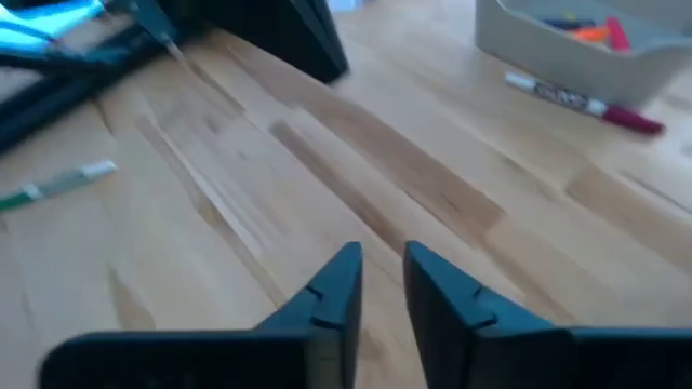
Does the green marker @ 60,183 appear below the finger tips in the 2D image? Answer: no
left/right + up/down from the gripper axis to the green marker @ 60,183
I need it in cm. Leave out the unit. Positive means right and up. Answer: [-33.0, -6.6]
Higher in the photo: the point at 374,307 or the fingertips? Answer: the fingertips
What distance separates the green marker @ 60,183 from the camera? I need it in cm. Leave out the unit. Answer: 37.9
